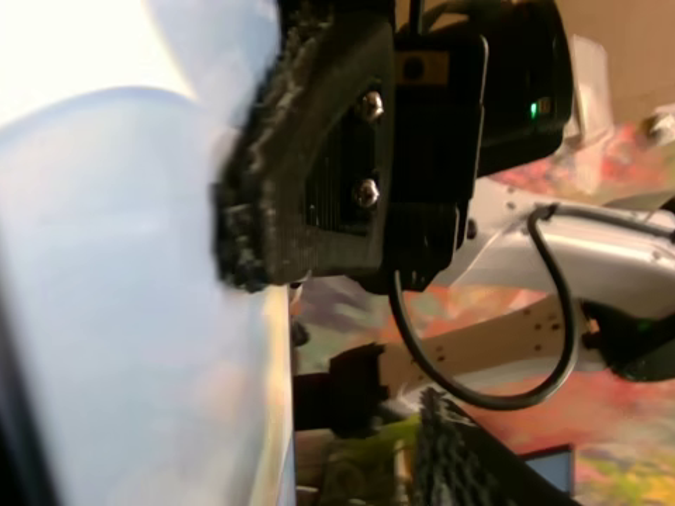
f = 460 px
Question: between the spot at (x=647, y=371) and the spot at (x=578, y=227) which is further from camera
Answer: the spot at (x=647, y=371)

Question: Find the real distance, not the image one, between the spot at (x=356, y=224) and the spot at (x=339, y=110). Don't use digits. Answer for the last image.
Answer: one inch

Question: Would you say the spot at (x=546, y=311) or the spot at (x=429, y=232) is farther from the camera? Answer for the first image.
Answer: the spot at (x=546, y=311)

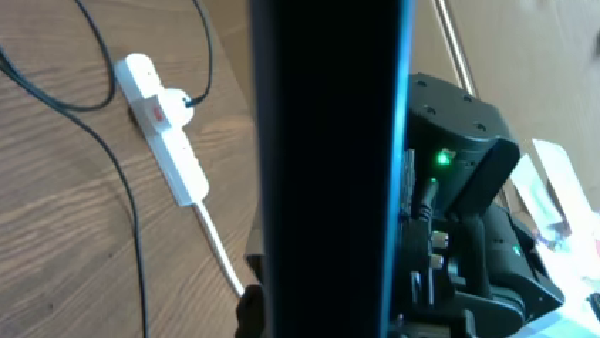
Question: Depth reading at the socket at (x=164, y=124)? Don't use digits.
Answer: twenty-three inches

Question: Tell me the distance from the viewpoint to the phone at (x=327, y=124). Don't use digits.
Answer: two inches

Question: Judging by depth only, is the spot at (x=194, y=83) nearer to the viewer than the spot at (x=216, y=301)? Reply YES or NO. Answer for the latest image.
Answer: NO

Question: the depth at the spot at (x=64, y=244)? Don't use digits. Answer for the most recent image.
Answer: seventeen inches

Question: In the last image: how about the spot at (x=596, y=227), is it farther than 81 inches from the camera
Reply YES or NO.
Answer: NO

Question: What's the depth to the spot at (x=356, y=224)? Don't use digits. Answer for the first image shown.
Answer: five inches

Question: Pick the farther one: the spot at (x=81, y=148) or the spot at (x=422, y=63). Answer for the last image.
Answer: the spot at (x=422, y=63)

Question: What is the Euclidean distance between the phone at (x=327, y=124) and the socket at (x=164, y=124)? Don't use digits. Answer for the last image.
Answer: twenty-two inches

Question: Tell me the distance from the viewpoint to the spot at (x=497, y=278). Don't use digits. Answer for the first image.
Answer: twelve inches

